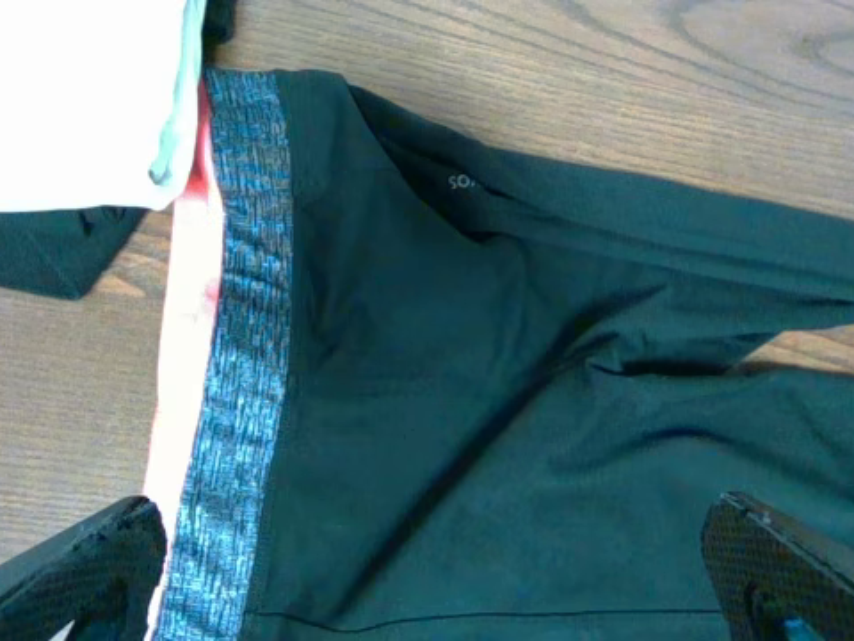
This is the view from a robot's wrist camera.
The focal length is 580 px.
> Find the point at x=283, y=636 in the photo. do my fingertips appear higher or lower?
higher
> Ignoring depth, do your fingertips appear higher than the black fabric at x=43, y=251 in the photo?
no
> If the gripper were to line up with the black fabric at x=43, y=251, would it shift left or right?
left
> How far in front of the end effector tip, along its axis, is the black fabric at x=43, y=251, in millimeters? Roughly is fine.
191
